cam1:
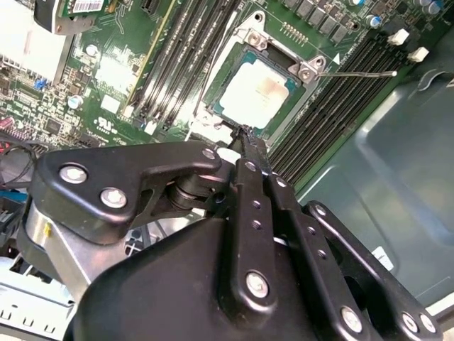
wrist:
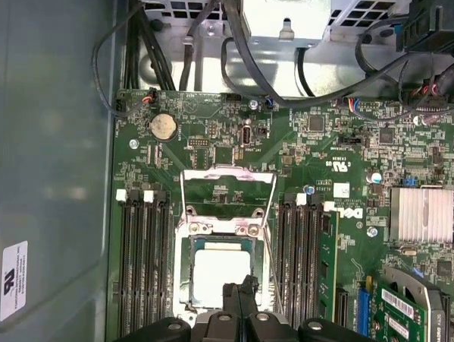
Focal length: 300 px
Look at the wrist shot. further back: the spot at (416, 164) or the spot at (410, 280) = spot at (416, 164)
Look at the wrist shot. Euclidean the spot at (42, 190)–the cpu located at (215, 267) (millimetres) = 136
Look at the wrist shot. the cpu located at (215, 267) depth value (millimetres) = 232
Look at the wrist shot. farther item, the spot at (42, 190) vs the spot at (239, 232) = spot at (239, 232)
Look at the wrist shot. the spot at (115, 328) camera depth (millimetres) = 236
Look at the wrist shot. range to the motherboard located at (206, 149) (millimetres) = 243
